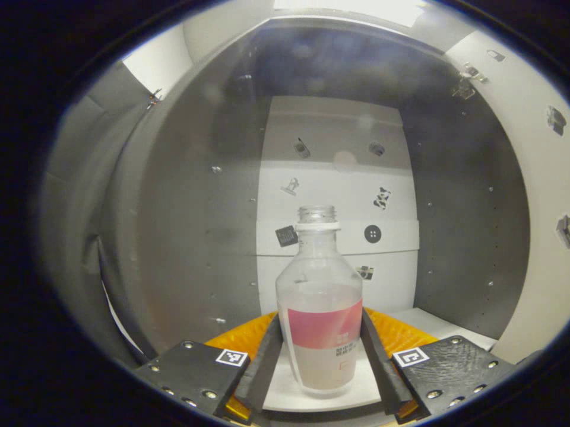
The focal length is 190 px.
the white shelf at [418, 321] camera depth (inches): 4
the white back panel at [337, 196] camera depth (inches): 6
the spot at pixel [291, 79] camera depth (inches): 5
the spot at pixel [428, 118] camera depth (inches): 4
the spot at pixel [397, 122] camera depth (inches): 6
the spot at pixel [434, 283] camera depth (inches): 4
